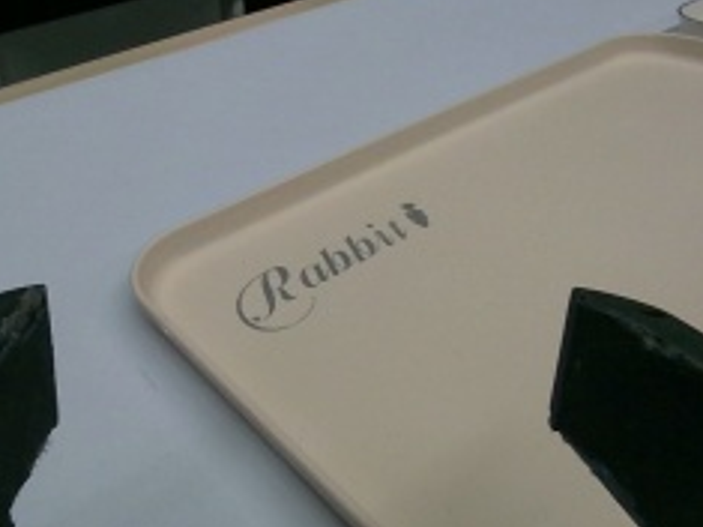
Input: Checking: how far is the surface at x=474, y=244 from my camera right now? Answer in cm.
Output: 27.8 centimeters
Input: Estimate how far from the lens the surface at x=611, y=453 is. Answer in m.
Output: 0.095 meters
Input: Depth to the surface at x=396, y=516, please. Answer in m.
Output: 0.176 meters
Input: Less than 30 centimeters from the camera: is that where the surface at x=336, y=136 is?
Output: No
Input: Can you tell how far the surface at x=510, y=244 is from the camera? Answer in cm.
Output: 27.9 centimeters
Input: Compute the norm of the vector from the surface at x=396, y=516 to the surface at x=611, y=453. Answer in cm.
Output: 9.4 centimeters
